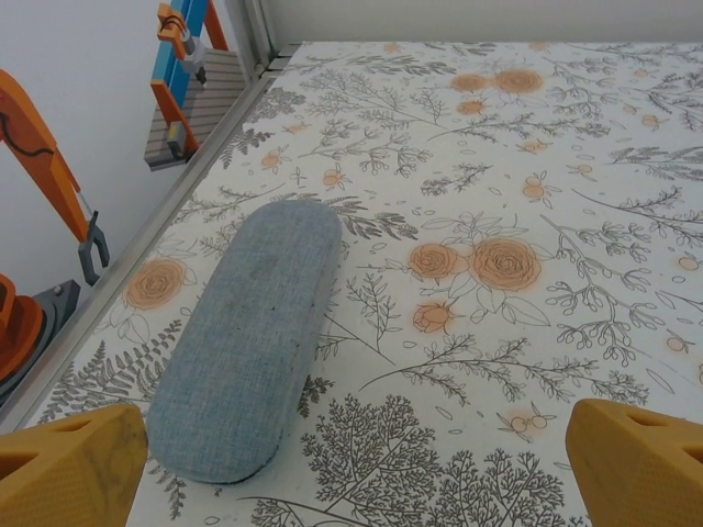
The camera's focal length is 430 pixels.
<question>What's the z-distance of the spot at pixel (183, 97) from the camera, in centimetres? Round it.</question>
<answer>43 cm.</answer>
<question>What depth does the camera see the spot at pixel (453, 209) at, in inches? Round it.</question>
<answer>11 in.</answer>
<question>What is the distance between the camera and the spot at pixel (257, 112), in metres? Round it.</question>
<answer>0.39 m.</answer>
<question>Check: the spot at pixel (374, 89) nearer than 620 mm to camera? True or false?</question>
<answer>True.</answer>
